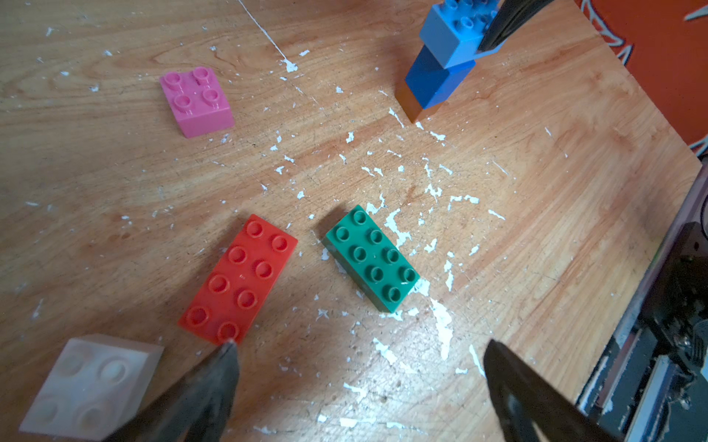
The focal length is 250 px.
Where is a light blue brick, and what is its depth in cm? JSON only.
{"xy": [455, 25], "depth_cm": 16.3}
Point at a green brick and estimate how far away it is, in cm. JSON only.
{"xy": [357, 243], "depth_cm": 16.3}
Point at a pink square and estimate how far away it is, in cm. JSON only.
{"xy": [197, 102], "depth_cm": 15.8}
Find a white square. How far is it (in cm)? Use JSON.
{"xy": [89, 396], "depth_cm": 10.8}
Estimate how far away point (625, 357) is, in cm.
23.3
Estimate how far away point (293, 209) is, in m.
0.176
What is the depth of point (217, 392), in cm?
8.5
